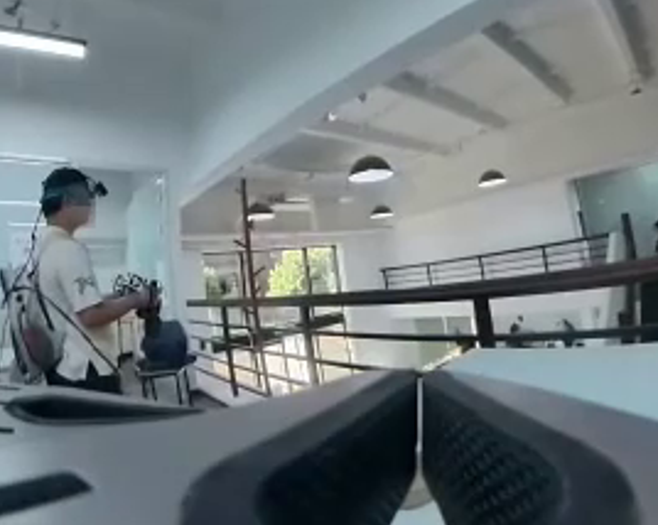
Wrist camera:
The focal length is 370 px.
distance camera the spot at pixel 507,33
[feet] Number only.
=> 11.8
How far would I have to move to get from the spot at pixel 484,18 to the spot at pixel 418,521 in a straight line in feet? Number only.
=> 5.5
distance the spot at pixel 467,143 and the spot at pixel 507,33
[feet] Number only.
=> 10.1
Estimate the distance between the camera and the spot at pixel 418,521. [feet] Number only.
=> 1.6
Please estimate how far the spot at pixel 163,349 lies from the spot at pixel 514,364. [feet] Number only.
=> 10.6
Which of the spot at pixel 484,18 or the spot at pixel 467,143 is the shorter distance from the camera?
=> spot at pixel 484,18
Is it the case that the spot at pixel 163,349 is closer to the camera than the spot at pixel 452,72? True or false?
=> true
Tell me the distance from the camera to the spot at pixel 514,364. [feet] Number only.
=> 3.4
